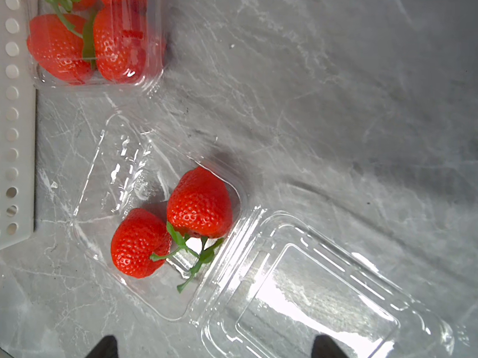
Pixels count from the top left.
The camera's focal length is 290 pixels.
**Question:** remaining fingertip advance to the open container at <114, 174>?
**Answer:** 5.5 inches.

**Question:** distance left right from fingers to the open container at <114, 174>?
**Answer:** Left by 3.1 inches.

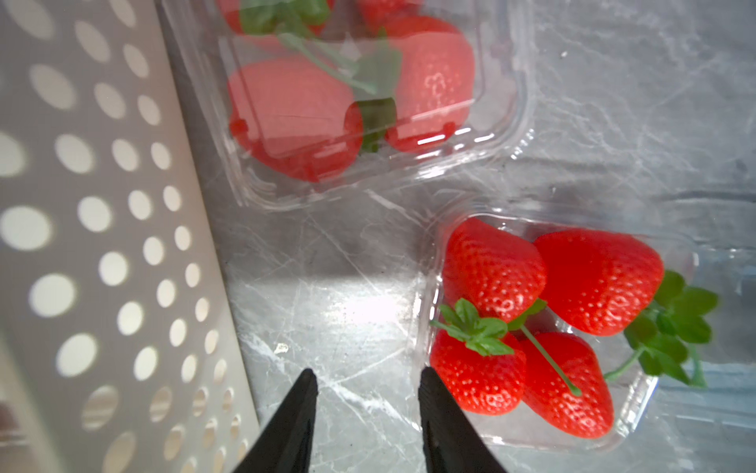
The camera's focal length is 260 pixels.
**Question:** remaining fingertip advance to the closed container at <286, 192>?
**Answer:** 2.1 inches.

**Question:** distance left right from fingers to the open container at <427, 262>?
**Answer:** Right by 1.1 inches.

